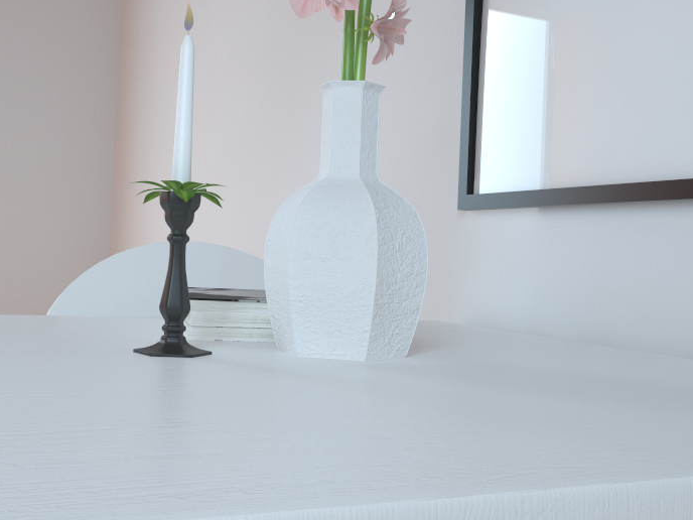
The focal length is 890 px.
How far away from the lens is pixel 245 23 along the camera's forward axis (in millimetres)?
2136

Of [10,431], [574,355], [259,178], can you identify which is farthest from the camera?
[259,178]

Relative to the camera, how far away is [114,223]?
3.25 meters

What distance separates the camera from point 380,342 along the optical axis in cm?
76

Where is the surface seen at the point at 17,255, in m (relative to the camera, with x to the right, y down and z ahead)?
(-1.18, -0.02, 3.15)

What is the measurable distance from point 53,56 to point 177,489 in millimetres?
3157

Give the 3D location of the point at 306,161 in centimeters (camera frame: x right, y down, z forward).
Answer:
(-8, -20, 180)

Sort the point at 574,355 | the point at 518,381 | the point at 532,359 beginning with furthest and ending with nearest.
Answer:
1. the point at 574,355
2. the point at 532,359
3. the point at 518,381

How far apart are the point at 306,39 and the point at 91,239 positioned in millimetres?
1739

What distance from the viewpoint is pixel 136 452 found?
0.37 m

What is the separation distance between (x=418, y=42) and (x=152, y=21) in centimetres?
170

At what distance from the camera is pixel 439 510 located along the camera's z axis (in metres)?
0.33

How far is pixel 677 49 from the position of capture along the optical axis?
3.16ft

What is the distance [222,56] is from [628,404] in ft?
6.12

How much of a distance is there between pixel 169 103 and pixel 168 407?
90.9 inches

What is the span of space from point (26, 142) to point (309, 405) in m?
2.92

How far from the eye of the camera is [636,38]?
1.02 meters

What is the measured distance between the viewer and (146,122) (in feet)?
9.55

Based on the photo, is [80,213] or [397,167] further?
[80,213]

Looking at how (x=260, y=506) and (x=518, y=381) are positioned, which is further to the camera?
(x=518, y=381)

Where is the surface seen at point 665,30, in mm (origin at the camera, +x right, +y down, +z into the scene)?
(344, -248, 979)

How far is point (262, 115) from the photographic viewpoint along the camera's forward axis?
6.61ft

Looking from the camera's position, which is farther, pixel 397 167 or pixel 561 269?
pixel 397 167
